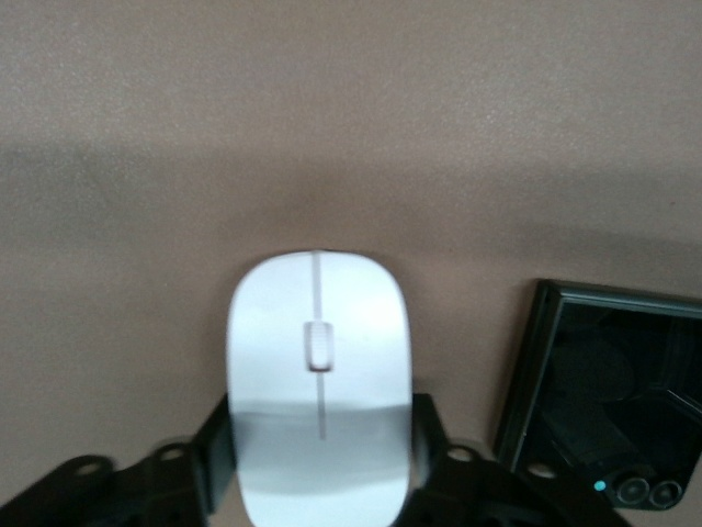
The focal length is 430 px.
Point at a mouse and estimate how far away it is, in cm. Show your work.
Pixel: (320, 354)
Edge pixels: (228, 388), (410, 388)
Size in the image = 410 - 228 = 182 px
Physical size ~ 5.6 cm
Depth = focal length * physical size / size in the image = 430 * 5.6 / 182 = 13.2 cm
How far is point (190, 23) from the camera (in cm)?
12.2
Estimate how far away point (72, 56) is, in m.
0.122
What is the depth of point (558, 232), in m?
0.144
